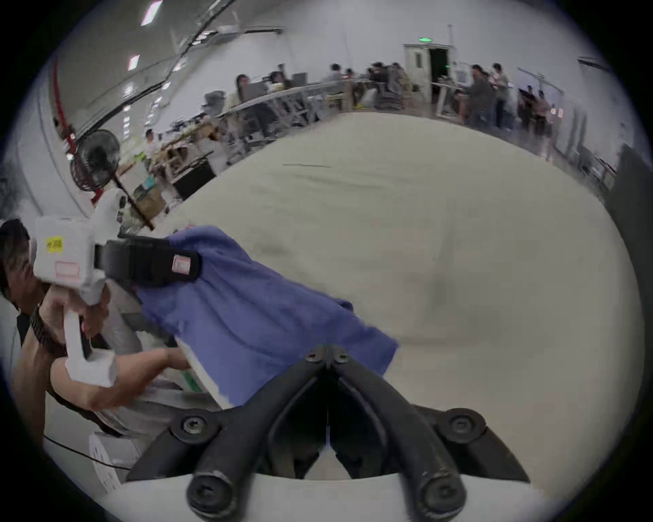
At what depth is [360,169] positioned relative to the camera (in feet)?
1.57

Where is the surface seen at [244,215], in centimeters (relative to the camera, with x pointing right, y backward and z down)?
(-19.8, -43.5, -11.2)

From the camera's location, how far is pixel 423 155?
508 mm

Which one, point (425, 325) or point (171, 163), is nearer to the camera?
point (425, 325)

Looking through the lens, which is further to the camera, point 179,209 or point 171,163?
point 171,163

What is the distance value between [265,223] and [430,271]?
0.33 metres

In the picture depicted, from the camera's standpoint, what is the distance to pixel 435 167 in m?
0.45

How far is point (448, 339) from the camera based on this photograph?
195 millimetres

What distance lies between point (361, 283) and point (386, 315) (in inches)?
2.32

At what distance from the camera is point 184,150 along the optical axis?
111.07 inches

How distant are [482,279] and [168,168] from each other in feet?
13.46

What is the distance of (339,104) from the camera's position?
3.92 metres

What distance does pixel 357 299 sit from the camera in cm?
25.4

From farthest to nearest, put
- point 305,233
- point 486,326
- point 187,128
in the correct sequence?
point 187,128 → point 305,233 → point 486,326

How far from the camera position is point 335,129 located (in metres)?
0.80

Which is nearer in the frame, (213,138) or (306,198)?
(306,198)

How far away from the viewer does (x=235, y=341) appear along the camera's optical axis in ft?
0.56

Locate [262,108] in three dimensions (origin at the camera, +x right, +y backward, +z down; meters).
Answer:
(-0.760, -1.742, -1.817)

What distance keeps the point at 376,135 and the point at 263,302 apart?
0.80 metres

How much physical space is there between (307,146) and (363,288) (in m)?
0.65

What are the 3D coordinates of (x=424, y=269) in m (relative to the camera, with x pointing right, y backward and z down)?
(0.145, -0.263, 0.012)

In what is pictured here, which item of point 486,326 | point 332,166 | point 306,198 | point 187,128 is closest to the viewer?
point 486,326

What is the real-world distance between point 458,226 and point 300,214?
12.39 inches
